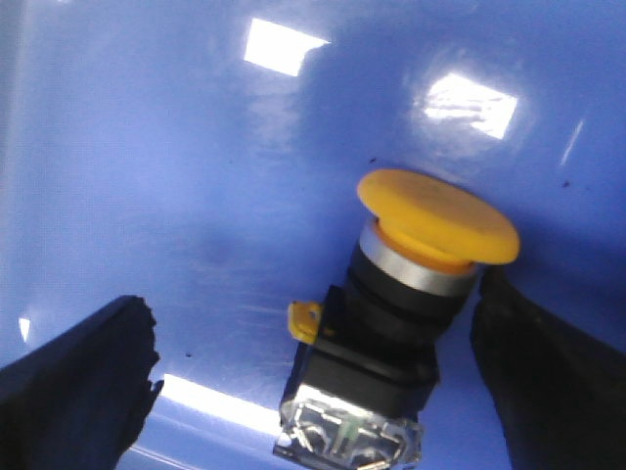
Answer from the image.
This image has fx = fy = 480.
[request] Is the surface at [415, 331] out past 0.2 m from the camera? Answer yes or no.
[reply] No.
